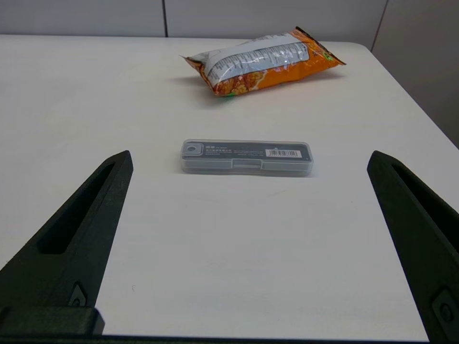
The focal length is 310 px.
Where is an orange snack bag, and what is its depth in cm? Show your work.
Position in the image: (263, 59)
Edges: (258, 38), (271, 86)
Apparent size = sqrt((271 - 258)^2 + (86 - 38)^2) = 50 px
Physical size ≈ 7.7 cm
Depth = focal length * physical size / apparent size = 310 * 7.7 / 50 = 47.7 cm
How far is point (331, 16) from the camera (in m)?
0.604
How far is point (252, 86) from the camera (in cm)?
44.8
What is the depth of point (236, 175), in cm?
33.7
